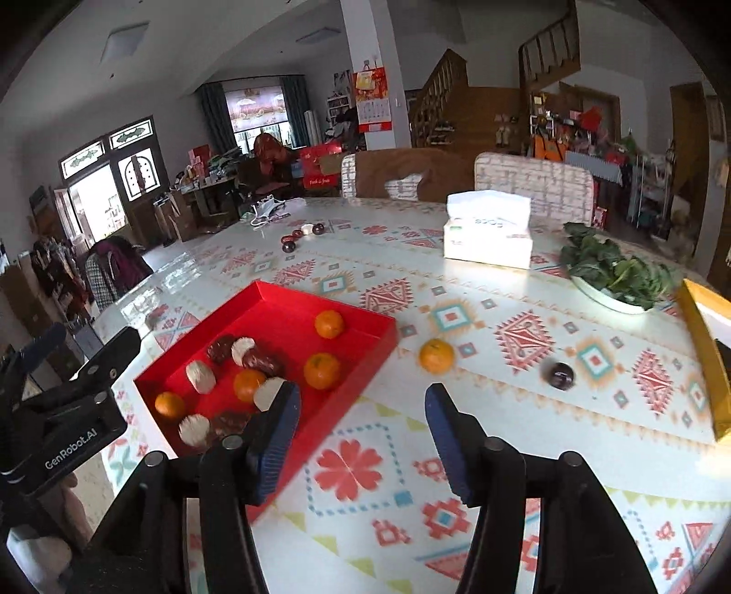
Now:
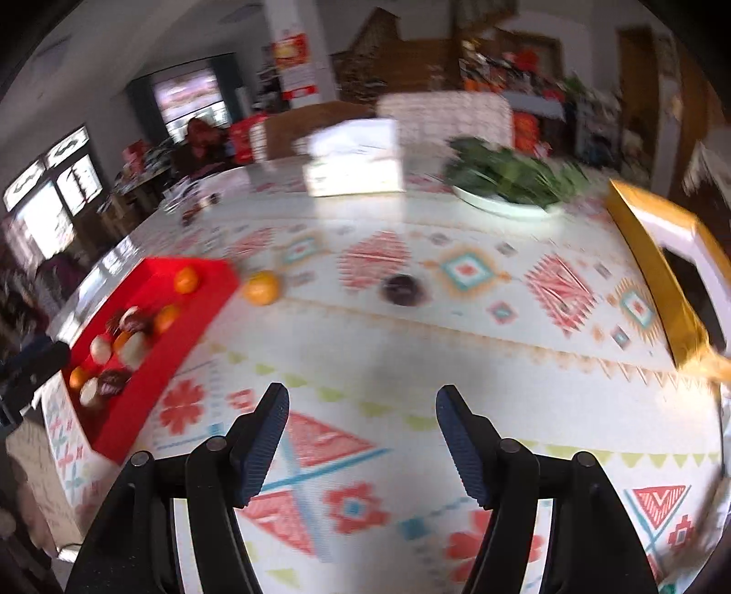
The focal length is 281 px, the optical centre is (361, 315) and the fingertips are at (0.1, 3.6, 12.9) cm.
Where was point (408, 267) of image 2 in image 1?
[554, 352]
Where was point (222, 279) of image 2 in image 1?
[379, 335]
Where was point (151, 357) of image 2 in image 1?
[319, 413]
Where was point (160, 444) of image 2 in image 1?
[320, 508]
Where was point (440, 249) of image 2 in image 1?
[574, 338]
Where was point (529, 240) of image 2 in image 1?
[631, 335]
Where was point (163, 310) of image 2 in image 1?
[316, 358]
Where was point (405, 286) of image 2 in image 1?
[569, 374]
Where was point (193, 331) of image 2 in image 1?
[357, 388]
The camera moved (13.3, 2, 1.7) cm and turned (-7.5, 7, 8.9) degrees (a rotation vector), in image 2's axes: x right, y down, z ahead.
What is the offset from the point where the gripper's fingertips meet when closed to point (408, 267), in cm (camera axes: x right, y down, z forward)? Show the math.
Same point in image 1: (554, 352)
Lens distortion: too large to triangulate
Depth by eye ≈ 25.4 cm
Right of the camera ≈ 4.4 cm
Down from the camera ≈ -4.5 cm
From the fingertips = (right, down, depth) − fingertips = (4.4, -4.5, 25.4) − (0.1, 3.6, 12.9) = (4.3, -8.1, 12.5) cm
Between the fingers? no
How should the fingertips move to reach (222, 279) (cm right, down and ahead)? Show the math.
Same point in image 1: (379, 335)
Lens distortion: too large to triangulate
Depth by eye ≈ 25.8 cm
Right of the camera ≈ -14.0 cm
Down from the camera ≈ -3.6 cm
From the fingertips = (right, down, depth) − fingertips = (-14.0, -3.6, 25.8) − (0.1, 3.6, 12.9) = (-14.1, -7.2, 12.9) cm
Between the fingers? no
